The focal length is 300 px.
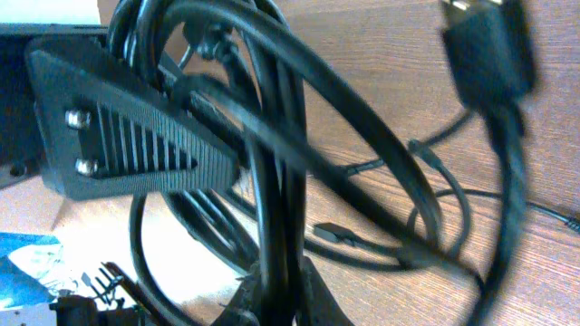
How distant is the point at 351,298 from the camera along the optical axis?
0.354 metres

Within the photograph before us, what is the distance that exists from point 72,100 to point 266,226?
8.7cm

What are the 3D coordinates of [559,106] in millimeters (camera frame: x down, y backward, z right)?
(-57, -298, 278)

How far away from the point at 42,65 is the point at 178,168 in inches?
2.22

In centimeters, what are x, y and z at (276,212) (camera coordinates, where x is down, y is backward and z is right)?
(1.3, -7.9, -0.3)

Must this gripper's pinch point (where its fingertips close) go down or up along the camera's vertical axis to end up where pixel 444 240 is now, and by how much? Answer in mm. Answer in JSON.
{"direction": "down", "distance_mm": 50}

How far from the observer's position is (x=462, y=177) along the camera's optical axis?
1.072ft

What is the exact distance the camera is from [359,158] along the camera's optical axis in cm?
40.0

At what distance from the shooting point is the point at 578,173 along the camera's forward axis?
27.6cm

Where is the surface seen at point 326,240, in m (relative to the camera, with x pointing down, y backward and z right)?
(0.104, -0.390, 0.052)

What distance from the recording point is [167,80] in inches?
4.68

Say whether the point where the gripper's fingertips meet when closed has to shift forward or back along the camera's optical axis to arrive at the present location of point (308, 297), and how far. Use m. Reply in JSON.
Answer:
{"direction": "back", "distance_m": 0.029}

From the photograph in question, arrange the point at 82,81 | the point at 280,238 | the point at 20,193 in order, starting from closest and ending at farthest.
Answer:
the point at 280,238
the point at 82,81
the point at 20,193

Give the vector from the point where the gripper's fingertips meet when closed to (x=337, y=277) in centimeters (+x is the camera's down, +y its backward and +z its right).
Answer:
(11.0, -27.5, 6.3)

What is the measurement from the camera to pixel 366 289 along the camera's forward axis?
347mm

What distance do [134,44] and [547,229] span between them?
0.363m

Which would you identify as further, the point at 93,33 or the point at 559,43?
the point at 559,43

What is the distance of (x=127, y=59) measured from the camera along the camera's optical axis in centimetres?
11.3

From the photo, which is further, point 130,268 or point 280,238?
point 130,268

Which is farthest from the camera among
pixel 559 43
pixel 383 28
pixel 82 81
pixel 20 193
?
pixel 20 193

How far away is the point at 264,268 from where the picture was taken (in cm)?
7.9

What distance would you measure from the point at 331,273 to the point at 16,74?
0.357m

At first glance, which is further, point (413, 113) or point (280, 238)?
point (413, 113)

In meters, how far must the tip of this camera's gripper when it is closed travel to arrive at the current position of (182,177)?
0.054

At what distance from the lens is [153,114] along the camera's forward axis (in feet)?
0.347

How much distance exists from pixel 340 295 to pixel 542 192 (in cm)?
24.1

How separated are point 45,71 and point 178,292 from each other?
0.496m
